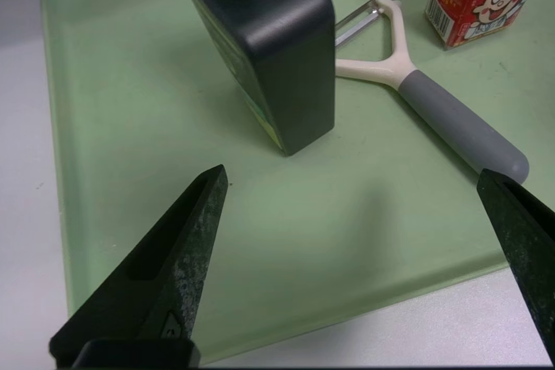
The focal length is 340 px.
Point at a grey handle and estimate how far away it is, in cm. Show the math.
Position in the image: (471, 137)
Opposite edges: (403, 80), (522, 182)
Apparent span = √((522 − 403)² + (182 − 80)²) = 157 px
Real span ≈ 8.5 cm
Distance = focal length × real span ÷ apparent span = 340 × 8.5 ÷ 157 = 18.4 cm
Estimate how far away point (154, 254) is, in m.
0.08
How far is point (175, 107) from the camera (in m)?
0.21
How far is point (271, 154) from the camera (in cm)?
19.9
